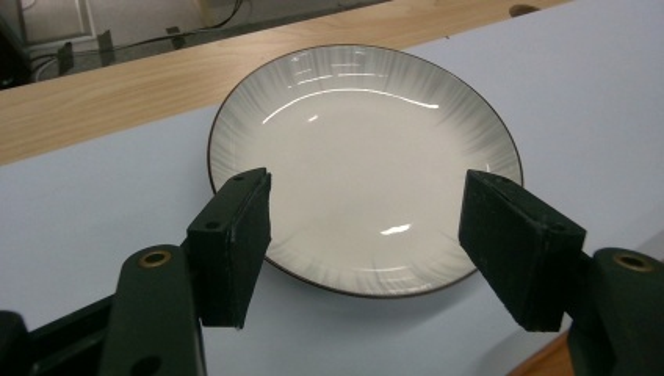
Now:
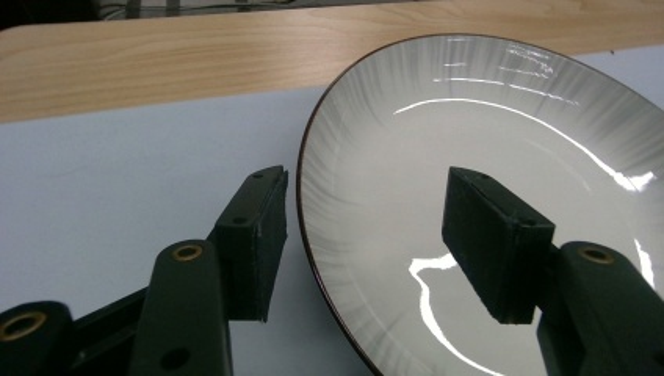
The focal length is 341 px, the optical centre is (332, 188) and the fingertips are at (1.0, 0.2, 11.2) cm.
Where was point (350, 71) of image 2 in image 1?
[238, 87]
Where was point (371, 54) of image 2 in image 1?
[253, 72]
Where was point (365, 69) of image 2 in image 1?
[251, 84]
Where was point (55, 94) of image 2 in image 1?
[22, 143]
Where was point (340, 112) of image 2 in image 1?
[239, 117]
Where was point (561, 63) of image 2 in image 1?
[391, 55]
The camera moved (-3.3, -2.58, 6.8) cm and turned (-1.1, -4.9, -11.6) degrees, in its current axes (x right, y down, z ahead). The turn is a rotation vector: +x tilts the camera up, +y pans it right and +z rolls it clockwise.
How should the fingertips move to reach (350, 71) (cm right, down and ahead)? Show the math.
In image 1: (238, 87)
Lens distortion: small
Without the rotation = (238, 87) rotated by (1.1, 4.9, 11.6) degrees = (290, 68)
Disparity in x = 290 - 350 = -60 px
Pixels from centre = 290 - 332 = -42 px
Depth = (focal length * move right - pixels from centre * move ahead) / disparity = (341 * (-3.3) - (-42) * 6.8) / (-60) = (-1125.3 - (-285.6)) / (-60) = -839.7 / (-60) = 14.0 cm
Right of the camera = (x - centre x) * depth / focal length = (350 - 332) * 14.0 / 341 = 0.7 cm
Down from the camera = (y - centre y) * depth / focal length = (71 - 188) * 14.0 / 341 = -4.8 cm
From the fingertips = (right, down, depth) - fingertips = (0.7, -4.8, 14.0) - (1.0, 0.2, 11.2) = (-0.3, -5.0, 2.8) cm
Between the fingers? no
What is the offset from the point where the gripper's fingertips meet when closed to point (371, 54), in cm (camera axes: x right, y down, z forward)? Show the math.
In image 1: (253, 72)
Lens distortion: small
Without the rotation = (253, 72) rotated by (1.1, 4.9, 11.6) degrees = (308, 56)
Disparity in x = 308 - 371 = -63 px
Pixels from centre = 308 - 332 = -24 px
Depth = (focal length * move right - pixels from centre * move ahead) / disparity = (341 * (-3.3) - (-24) * 6.8) / (-63) = (-1125.3 - (-163.2)) / (-63) = -962.1 / (-63) = 15.3 cm
Right of the camera = (x - centre x) * depth / focal length = (371 - 332) * 15.3 / 341 = 1.7 cm
Down from the camera = (y - centre y) * depth / focal length = (54 - 188) * 15.3 / 341 = -6.0 cm
From the fingertips = (right, down, depth) - fingertips = (1.7, -6.0, 15.3) - (1.0, 0.2, 11.2) = (0.7, -6.2, 4.1) cm
Between the fingers? no
